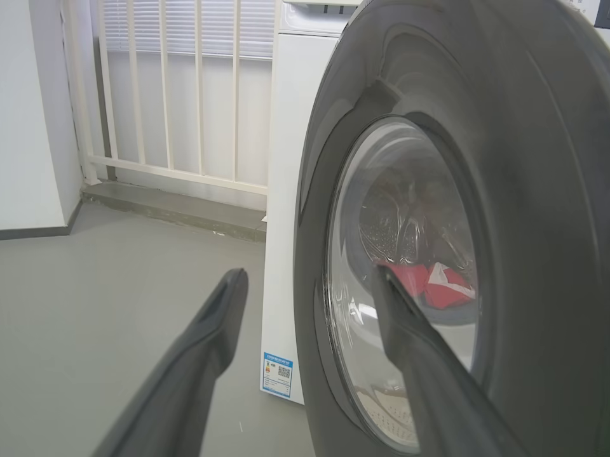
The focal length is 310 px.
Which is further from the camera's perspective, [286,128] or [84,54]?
[84,54]

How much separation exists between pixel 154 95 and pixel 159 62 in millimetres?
150

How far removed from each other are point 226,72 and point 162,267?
86.5cm

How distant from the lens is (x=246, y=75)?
1.354 meters

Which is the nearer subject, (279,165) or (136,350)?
(279,165)

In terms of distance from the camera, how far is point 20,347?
0.776m

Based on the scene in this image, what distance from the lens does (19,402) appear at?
2.057 feet

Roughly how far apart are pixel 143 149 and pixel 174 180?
0.210 m

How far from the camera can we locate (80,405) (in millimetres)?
634

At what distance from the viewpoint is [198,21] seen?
1321 millimetres

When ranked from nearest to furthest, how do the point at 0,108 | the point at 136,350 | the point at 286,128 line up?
the point at 286,128 → the point at 136,350 → the point at 0,108

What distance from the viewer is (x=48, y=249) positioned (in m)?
1.301

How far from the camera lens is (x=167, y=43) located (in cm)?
139.5

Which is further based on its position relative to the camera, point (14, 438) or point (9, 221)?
point (9, 221)

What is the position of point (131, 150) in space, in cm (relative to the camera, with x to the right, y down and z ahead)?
(-90.0, -40.3, 166.4)

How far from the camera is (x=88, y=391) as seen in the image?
2.200 ft

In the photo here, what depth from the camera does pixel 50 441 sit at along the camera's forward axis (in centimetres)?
55.3

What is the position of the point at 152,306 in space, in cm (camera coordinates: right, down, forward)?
(-47.8, 24.7, 98.7)

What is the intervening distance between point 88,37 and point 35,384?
5.006 feet

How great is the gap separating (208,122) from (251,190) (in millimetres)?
363

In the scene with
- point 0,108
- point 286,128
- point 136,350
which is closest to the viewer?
point 286,128

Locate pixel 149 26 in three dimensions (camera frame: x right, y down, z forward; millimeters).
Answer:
(-676, -878, 1390)

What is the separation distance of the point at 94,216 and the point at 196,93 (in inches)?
33.27
